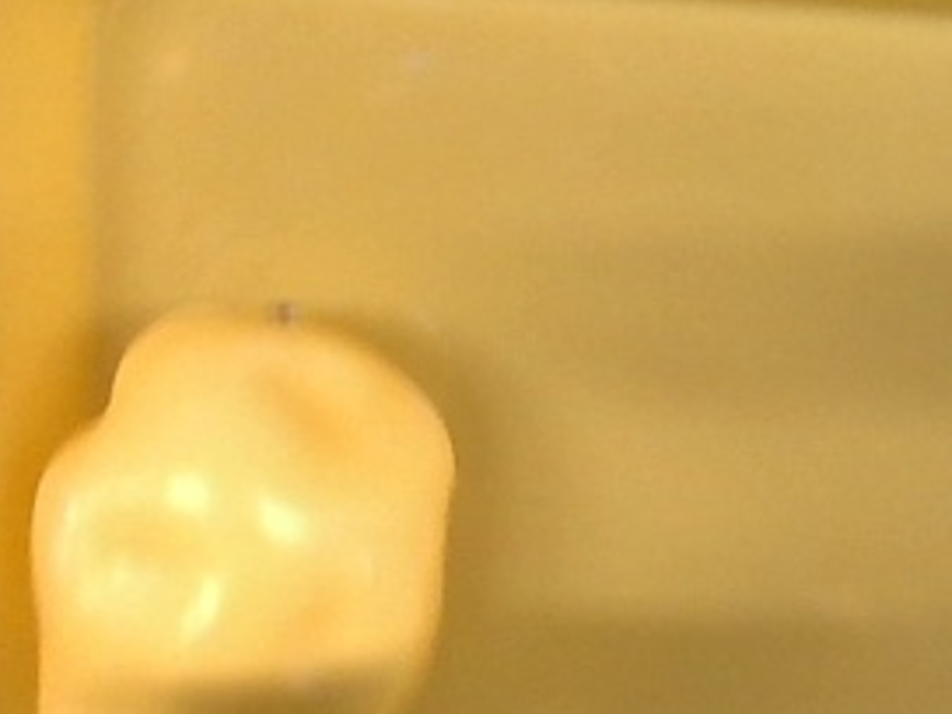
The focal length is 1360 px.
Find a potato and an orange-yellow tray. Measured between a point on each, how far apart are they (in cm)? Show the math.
Potato: at (243, 565), depth ≈ 20.0 cm
Orange-yellow tray: at (855, 190), depth ≈ 23.1 cm
Offset across the image ≈ 11.7 cm
Depth offset = 23.1 - 20.0 = 3.1 cm
Distance = √(offset across the image² + depth offset²) = √(11.7² + 3.1²) = 12.1 cm
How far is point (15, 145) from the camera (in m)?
0.217
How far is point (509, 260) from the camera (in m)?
0.229
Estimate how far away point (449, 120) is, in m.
0.223
